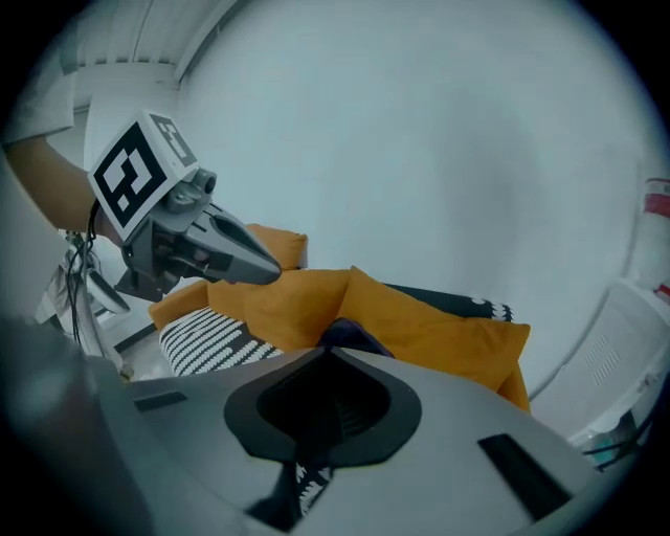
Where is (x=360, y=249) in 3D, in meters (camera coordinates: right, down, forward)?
(0.093, -0.068, 0.557)

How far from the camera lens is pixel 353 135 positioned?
41.7cm

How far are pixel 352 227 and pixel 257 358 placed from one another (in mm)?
620

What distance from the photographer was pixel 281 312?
558 mm

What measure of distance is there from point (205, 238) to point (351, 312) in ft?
1.163

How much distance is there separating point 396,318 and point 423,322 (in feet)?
0.231

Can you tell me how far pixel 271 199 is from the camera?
667 millimetres

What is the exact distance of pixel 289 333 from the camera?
1.834 feet

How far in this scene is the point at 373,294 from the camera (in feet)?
1.293

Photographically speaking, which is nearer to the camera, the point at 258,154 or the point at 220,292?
the point at 258,154

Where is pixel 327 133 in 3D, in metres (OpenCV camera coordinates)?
(-0.026, -0.467, 0.449)

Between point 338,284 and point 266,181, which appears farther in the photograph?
point 266,181

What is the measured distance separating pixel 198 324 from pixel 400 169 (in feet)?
3.759

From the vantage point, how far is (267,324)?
1.982 ft

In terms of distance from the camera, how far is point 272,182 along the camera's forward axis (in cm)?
63.3

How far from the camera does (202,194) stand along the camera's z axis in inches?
4.76

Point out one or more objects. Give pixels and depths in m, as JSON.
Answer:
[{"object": "pale wall", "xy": [419, 135], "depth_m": 0.333}]
